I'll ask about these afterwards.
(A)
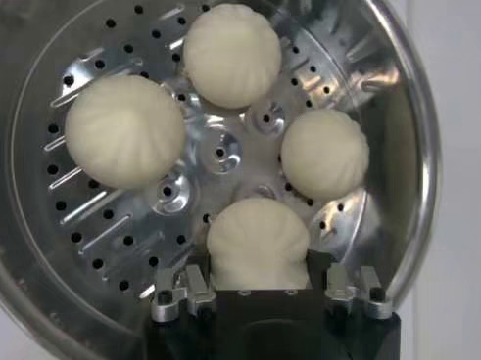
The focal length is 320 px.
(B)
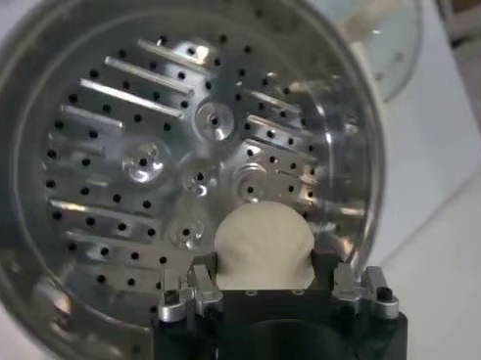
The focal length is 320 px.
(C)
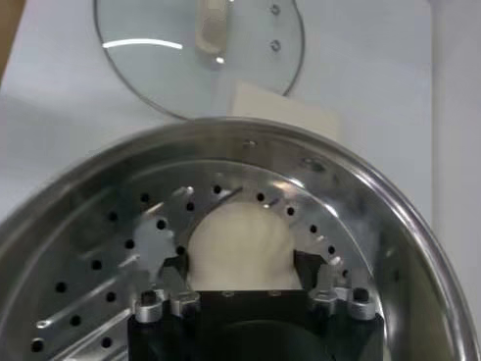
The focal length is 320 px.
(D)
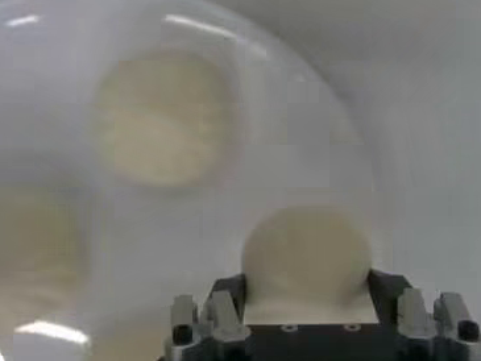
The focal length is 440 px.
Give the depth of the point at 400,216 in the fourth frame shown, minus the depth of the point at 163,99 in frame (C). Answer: -8.0cm
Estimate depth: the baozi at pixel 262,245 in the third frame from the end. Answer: 21.9cm
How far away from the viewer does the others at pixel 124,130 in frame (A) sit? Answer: 18.9cm
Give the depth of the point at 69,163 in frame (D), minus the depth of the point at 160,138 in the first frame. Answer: 7.4cm
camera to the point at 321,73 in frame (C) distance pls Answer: 47.6cm
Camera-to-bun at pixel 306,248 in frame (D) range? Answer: 21.9cm
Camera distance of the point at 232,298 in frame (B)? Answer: 15.6cm
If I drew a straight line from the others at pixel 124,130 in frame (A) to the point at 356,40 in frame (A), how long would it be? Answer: 20.2cm
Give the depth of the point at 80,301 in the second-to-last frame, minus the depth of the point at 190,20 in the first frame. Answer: -5.8cm
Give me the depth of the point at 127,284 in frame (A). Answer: 22.4cm
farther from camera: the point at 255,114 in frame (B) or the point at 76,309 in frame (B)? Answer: The point at 255,114 in frame (B)
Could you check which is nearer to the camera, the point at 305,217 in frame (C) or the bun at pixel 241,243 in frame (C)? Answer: The bun at pixel 241,243 in frame (C)
